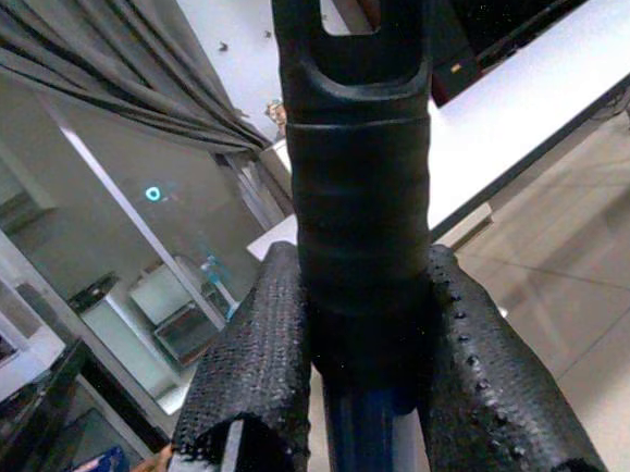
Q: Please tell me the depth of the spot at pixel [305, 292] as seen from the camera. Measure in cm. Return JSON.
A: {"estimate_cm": 7.7}
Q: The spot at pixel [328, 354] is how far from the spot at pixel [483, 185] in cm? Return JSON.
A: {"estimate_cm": 65.7}
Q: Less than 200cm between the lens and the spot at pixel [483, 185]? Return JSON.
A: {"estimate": true}
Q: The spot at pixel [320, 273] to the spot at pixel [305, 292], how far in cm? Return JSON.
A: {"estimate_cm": 0.7}
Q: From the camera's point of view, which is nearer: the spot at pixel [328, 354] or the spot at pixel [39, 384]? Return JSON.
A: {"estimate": "spot at pixel [328, 354]"}
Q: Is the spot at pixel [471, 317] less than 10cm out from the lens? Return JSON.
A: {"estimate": true}
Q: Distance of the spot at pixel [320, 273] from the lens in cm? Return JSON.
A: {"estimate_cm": 7.2}
